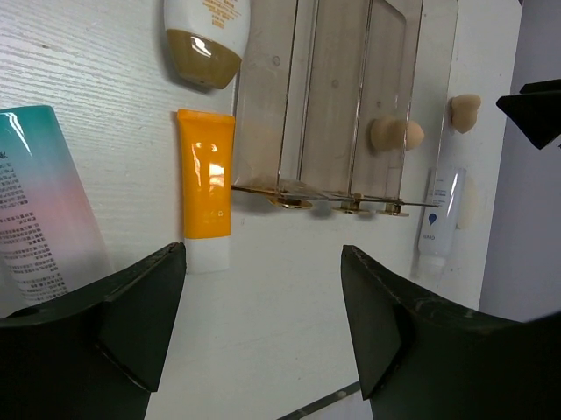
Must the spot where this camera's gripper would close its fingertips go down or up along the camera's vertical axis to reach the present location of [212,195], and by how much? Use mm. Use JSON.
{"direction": "up", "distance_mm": 29}

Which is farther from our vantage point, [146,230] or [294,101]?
[294,101]

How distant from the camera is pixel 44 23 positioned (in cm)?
18.3

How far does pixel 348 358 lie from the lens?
420 millimetres

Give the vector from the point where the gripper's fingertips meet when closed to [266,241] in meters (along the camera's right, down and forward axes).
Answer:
(-0.002, 0.008, 0.158)

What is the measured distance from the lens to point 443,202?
0.476 metres

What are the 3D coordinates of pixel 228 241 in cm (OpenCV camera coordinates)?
(-3.4, 2.1, 25.8)

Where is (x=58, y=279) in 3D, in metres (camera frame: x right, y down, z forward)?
(-0.104, 0.032, 0.165)

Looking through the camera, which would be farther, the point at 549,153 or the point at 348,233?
the point at 549,153

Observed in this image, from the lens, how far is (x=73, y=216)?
6.60 inches

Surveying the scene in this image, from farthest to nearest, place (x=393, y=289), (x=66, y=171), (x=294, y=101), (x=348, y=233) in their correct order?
(x=348, y=233) > (x=294, y=101) > (x=66, y=171) > (x=393, y=289)

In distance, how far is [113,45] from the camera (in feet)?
0.678

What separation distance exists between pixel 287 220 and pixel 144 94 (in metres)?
0.162

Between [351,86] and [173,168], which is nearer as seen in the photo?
[173,168]

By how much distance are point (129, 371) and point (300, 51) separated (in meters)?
0.291

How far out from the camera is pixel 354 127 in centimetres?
37.1

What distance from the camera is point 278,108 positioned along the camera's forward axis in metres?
0.297

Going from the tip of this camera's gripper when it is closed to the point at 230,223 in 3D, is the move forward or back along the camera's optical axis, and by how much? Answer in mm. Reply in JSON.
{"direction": "forward", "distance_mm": 110}

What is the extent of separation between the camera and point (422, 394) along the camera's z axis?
0.227 feet

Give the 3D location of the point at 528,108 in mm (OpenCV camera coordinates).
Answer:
(294, -122, 393)

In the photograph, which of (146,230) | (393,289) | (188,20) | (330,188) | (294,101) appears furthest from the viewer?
(330,188)

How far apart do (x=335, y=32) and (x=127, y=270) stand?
1.032 feet

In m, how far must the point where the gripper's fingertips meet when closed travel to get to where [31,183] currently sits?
0.108

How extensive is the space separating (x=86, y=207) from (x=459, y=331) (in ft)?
0.583

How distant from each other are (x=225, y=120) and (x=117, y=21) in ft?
0.294

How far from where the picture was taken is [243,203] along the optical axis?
11.26 inches

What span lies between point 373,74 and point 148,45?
0.256 m
